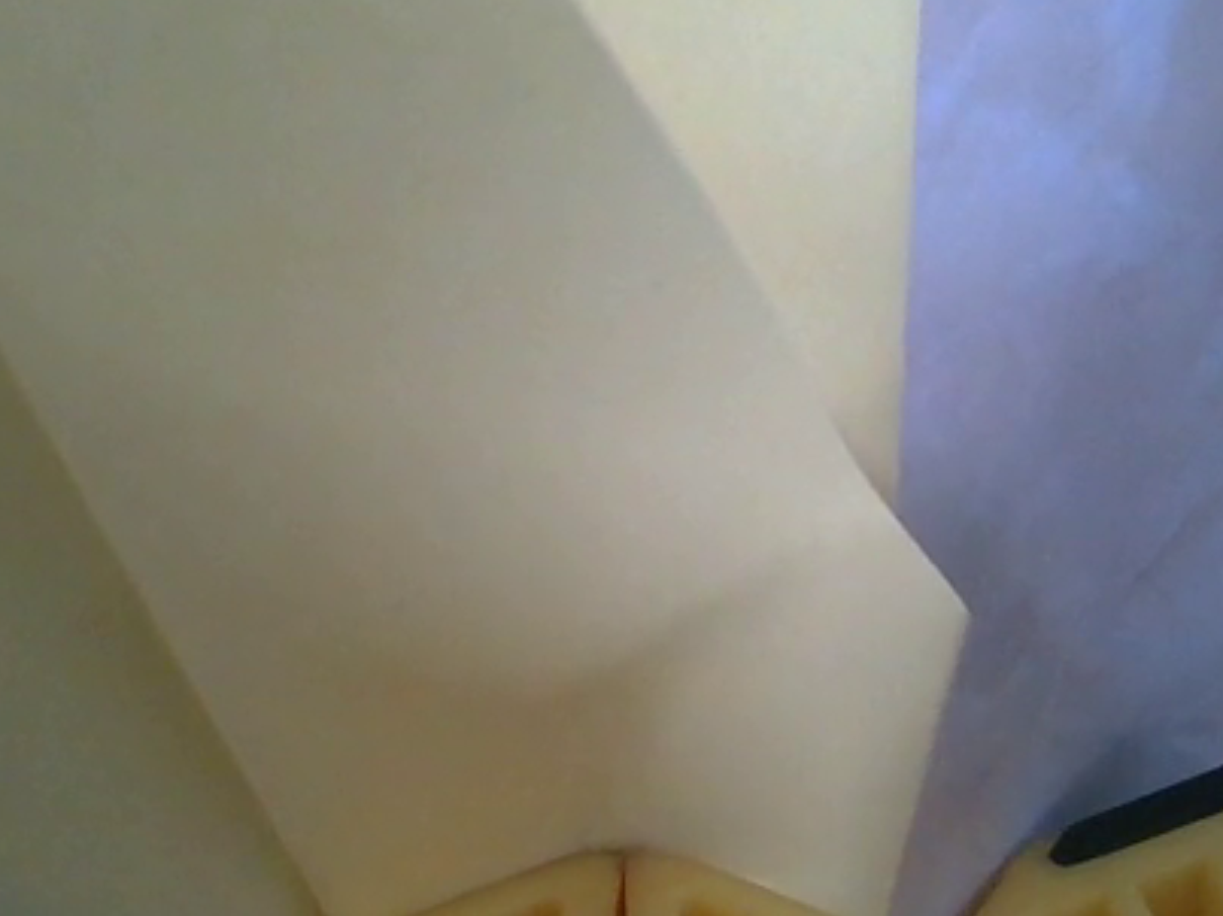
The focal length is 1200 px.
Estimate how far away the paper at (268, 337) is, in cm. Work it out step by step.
Physical size ~ 4.1 cm
Edges: (64, 457), (649, 117)
Apparent size = sqrt((649 - 64)**2 + (457 - 117)**2) = 677 px
Distance = focal length * physical size / apparent size = 1200 * 4.1 / 677 = 7.3 cm
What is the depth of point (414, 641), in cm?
7.5
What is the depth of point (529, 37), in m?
0.070
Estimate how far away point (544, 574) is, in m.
0.080
